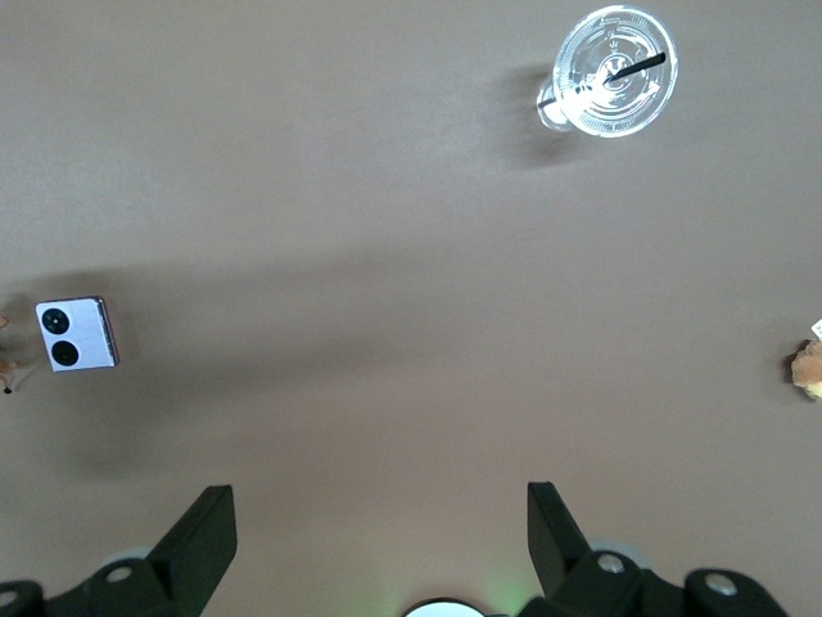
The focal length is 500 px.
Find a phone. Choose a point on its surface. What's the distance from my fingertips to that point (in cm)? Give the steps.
Where the fingertips would meet: at (381, 491), depth ≈ 16.4 cm
Phone: at (75, 327), depth ≈ 57.5 cm
Ahead = object depth − fingertip depth = 57.5 − 16.4 = 41.1 cm
Right of the fingertips ≈ -38.5 cm
Down from the fingertips ≈ -4.0 cm
Distance = √(ahead² + right² + down²) = √(41.1² + (-38.5)² + (-4.0)²) = 56.5 cm
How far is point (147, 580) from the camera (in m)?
0.102
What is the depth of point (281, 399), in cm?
61.4
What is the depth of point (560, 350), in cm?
59.4
